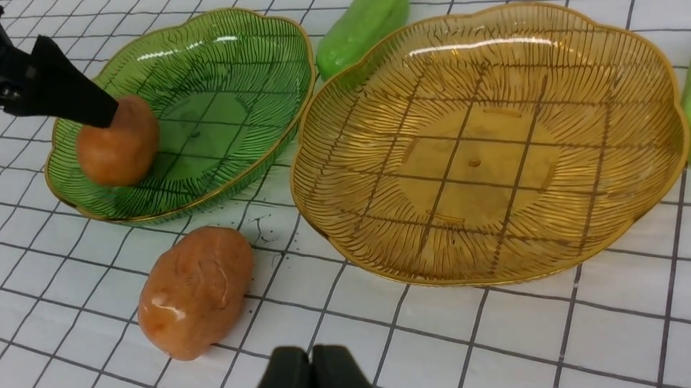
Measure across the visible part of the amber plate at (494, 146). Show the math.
Actual size ≈ 24.6 cm
Edges: (291, 183), (680, 111)
Size in the image = √((680 - 291)² + (183 - 111)²) = 396 px
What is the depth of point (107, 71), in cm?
62.7
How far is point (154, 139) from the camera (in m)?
0.544
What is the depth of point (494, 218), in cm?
42.8
